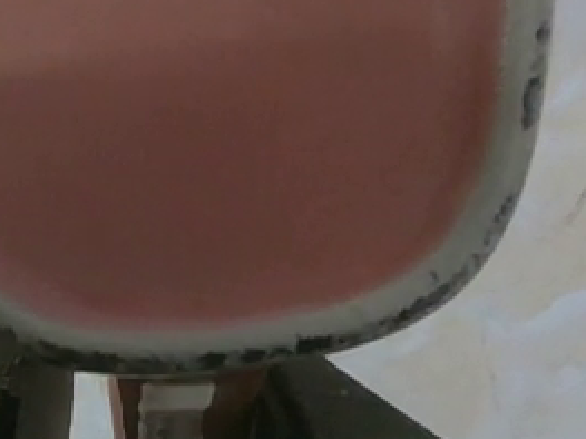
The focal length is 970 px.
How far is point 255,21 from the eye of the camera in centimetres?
7.5

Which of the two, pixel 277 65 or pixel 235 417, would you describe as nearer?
pixel 277 65

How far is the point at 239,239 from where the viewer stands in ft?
0.26

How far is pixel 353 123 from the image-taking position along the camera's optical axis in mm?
80

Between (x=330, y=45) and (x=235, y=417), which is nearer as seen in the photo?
(x=330, y=45)

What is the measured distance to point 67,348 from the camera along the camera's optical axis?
8.1cm

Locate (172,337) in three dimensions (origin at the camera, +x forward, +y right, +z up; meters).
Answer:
(0.081, -0.010, -0.010)

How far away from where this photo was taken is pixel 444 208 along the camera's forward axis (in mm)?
84

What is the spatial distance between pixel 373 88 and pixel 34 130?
2.7cm

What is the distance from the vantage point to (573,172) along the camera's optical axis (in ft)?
0.66

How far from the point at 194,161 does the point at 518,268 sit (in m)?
0.14

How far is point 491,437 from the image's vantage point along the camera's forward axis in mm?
218

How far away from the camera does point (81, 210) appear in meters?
0.08

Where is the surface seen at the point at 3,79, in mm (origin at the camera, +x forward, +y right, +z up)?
(71, -22, 11)

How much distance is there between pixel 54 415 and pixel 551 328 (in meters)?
0.13

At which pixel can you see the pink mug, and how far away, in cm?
(199,27), 7.4 cm
